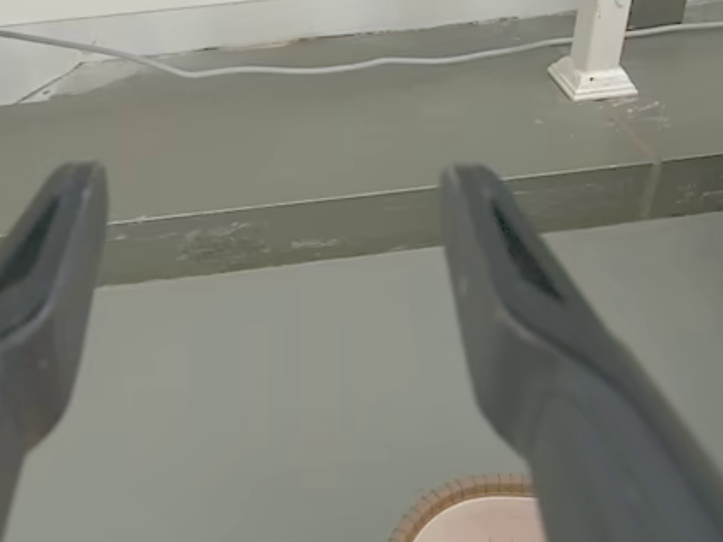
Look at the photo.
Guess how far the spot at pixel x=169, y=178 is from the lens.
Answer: 81.1 centimeters
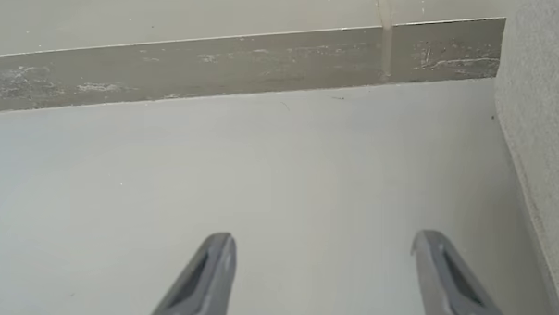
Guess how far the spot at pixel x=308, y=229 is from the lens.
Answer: 40.4 centimeters
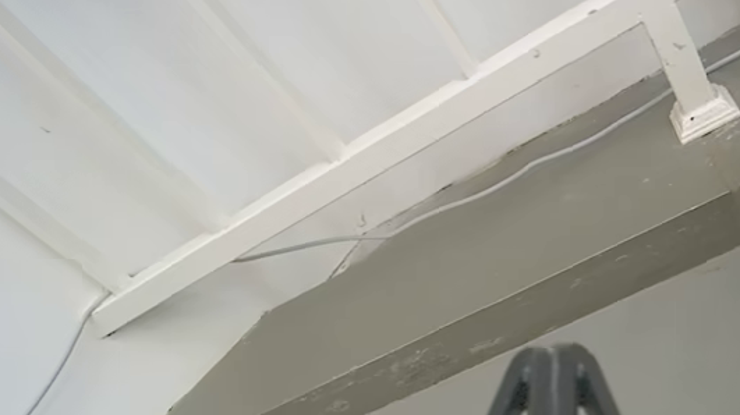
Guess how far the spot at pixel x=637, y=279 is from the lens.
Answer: 70.8 centimeters
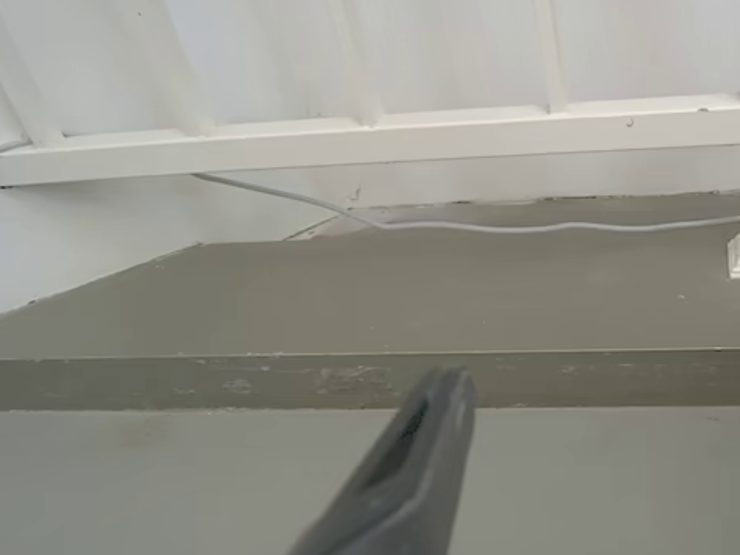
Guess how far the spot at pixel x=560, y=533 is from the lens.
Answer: 62.5 centimeters
